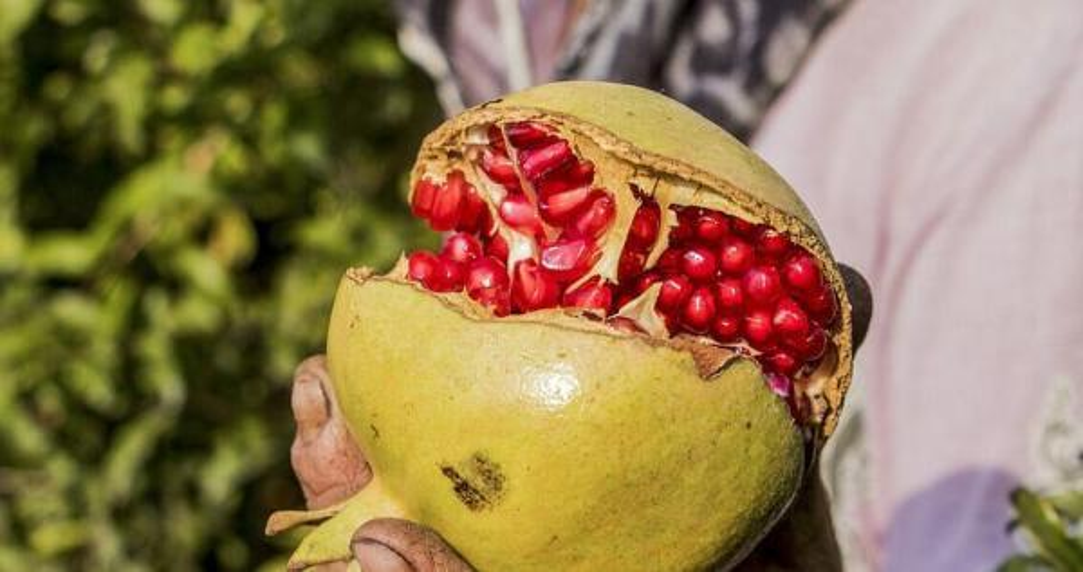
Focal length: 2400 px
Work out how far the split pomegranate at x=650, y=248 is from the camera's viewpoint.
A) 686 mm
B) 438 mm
B

